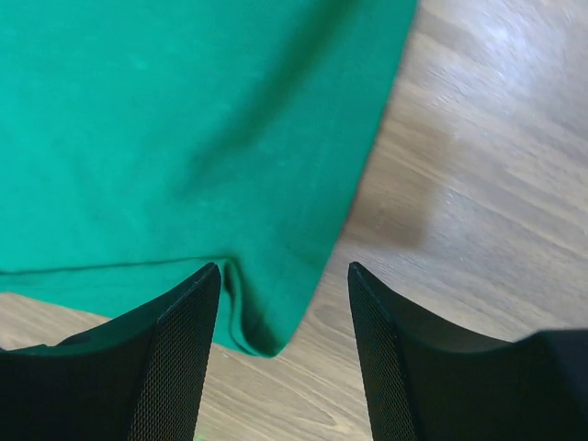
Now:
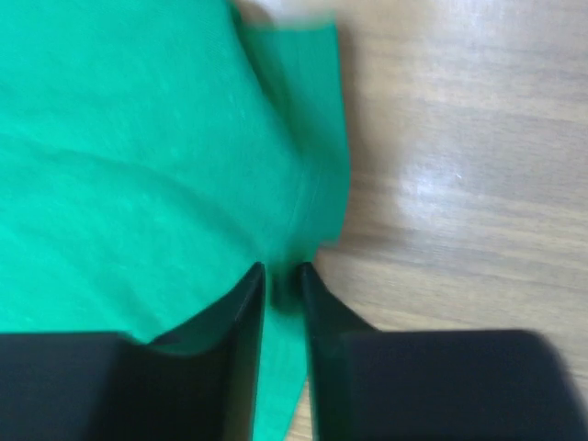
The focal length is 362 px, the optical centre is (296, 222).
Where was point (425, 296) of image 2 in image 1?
[568, 293]
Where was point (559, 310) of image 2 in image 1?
out of view
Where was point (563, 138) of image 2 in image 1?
out of view
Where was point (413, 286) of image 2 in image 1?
[562, 279]
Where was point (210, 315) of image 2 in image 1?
on the gripper
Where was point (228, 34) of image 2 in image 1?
out of view
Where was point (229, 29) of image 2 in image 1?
out of view
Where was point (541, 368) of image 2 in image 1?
on the gripper
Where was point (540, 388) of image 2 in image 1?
on the gripper
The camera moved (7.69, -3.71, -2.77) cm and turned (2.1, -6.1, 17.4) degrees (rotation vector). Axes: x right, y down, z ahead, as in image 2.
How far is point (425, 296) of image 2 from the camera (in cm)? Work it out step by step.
Match in image 1: (568, 293)
Lens distortion: small
With the camera's turn undone = (568, 293) rotated by (-2.1, 6.1, -17.4) degrees = (647, 215)
Parallax in x = 647 − 425 = 222 px
Pixels from centre = 647 − 296 = 351 px
Depth = (focal length × move right − pixels from centre × move ahead) ÷ parallax = (362 × 7.69 − 351 × (-2.77)) ÷ 222 = (2783.78 − (-972.27)) ÷ 222 = 3756.05 ÷ 222 = 16.9 cm
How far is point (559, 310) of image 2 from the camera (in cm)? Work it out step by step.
Match in image 1: out of view, so can't triangulate
Estimated depth ≈ 15.6 cm
